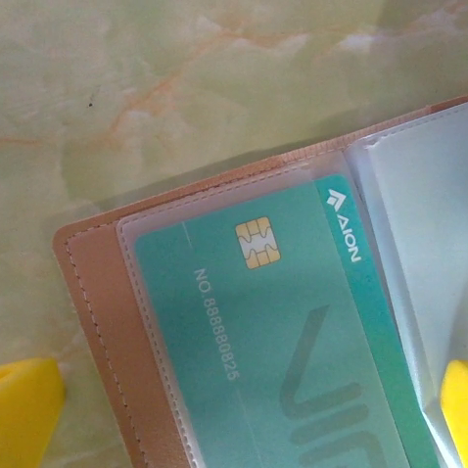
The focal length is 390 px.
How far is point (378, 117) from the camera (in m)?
0.107
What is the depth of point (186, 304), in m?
0.091
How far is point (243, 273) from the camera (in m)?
0.092
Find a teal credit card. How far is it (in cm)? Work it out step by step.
Location: (268, 301)
Opposite edges: (177, 386), (391, 319)
Apparent size = sqrt((391 - 177)**2 + (386 - 319)**2) = 224 px
Physical size ~ 5.4 cm
Depth = focal length * physical size / apparent size = 390 * 5.4 / 224 = 9.4 cm
